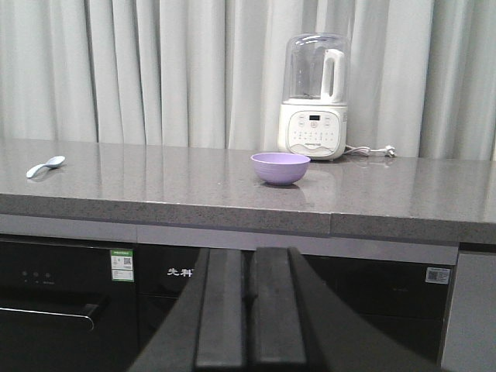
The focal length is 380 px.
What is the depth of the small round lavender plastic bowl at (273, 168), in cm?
82.6
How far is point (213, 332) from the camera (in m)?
0.078
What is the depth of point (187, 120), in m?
1.352
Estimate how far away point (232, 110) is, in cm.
130.6
